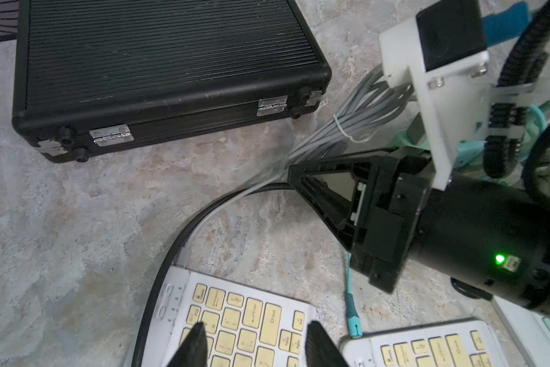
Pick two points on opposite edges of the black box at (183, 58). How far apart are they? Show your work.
Actual span ≈ 29.5 cm
Endpoints: (15, 68), (320, 50)
Span in the image = √((320 − 15)² + (68 − 50)²) = 306 px
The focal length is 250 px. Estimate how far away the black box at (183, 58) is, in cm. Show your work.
Depth = focal length × actual span ÷ span in the image = 250 × 29.5 ÷ 306 = 24.1 cm
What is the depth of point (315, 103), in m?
0.303
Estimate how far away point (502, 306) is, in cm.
24.4
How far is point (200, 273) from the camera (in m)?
0.236
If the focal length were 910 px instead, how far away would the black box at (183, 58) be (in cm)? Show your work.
Depth = focal length × actual span ÷ span in the image = 910 × 29.5 ÷ 306 = 87.7 cm
